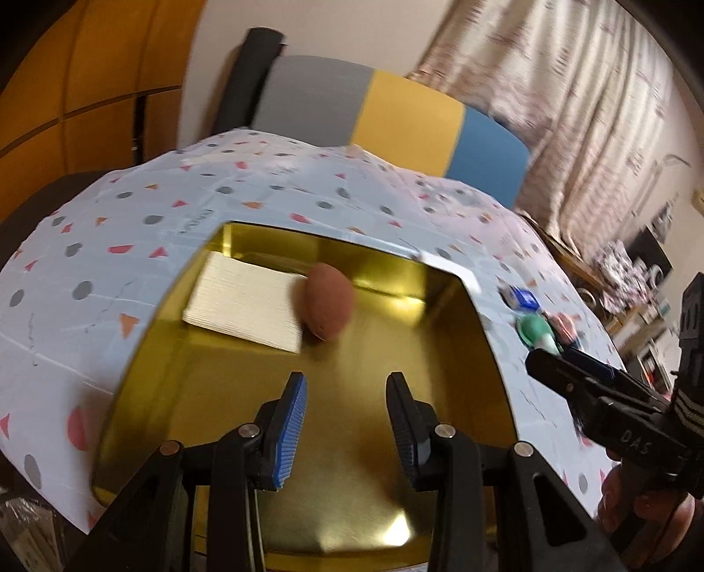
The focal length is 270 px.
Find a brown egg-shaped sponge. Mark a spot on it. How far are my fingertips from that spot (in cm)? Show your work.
Where the fingertips would meet: pixel (345, 378), depth ≈ 13.1 cm
Brown egg-shaped sponge: pixel (328, 291), depth ≈ 22.7 cm
Ahead = object depth - fingertip depth = 22.7 - 13.1 = 9.6 cm
Right of the fingertips ≈ -1.4 cm
Down from the fingertips ≈ -4.9 cm
Straight-line distance = sqrt(ahead^2 + right^2 + down^2) = sqrt(9.6^2 + (-1.4)^2 + (-4.9)^2) = 10.9 cm
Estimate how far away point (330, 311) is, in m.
0.221
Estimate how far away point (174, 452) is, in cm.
6.3
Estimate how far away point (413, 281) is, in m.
0.312
